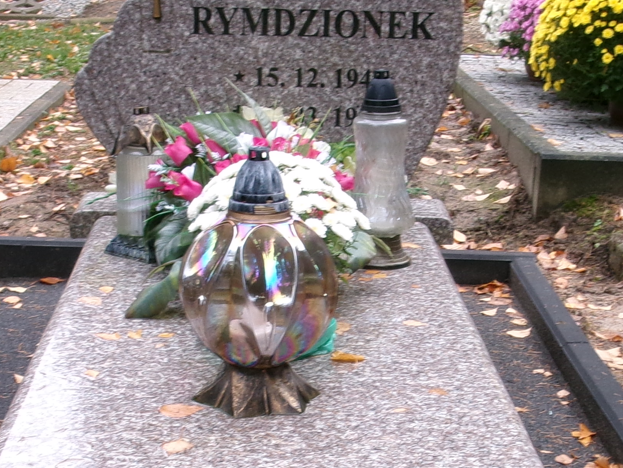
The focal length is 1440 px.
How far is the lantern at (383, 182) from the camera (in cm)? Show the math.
Edge pixels: (373, 70), (389, 268)
True size ≈ 39.2 cm
Size in pixels = sqrt((389 - 373)^2 + (268 - 70)^2) = 199 px
Depth = focal length * true size / size in pixels = 1440 * 39.2 / 199 = 283.7 cm
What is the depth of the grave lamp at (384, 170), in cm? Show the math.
Edge pixels: (375, 70), (390, 268)
True size ≈ 39.2 cm
Size in pixels = sqrt((390 - 375)^2 + (268 - 70)^2) = 199 px
Depth = focal length * true size / size in pixels = 1440 * 39.2 / 199 = 283.7 cm
